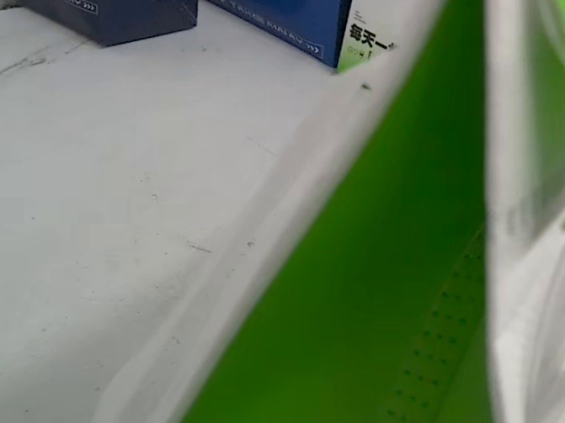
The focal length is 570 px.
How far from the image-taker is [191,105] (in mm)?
514

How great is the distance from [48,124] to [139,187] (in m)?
0.090

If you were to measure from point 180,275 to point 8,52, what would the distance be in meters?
0.275

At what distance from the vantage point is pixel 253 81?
55.7 cm

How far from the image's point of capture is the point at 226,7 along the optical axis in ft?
2.220

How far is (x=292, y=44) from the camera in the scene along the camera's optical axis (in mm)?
631

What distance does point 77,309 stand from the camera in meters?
0.352

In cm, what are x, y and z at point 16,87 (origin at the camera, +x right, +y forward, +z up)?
(-17.8, 50.9, 8.9)

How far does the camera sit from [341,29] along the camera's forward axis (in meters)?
0.589

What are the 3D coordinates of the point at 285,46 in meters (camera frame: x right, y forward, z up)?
(0.004, 0.626, 0.162)

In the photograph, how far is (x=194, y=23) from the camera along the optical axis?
62.5cm

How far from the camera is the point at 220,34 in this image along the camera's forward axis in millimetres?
628

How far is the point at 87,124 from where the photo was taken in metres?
0.480

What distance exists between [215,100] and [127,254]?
0.180 m

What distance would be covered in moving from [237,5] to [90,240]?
1.178 ft

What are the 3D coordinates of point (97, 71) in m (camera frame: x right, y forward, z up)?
(-0.137, 0.541, 0.110)
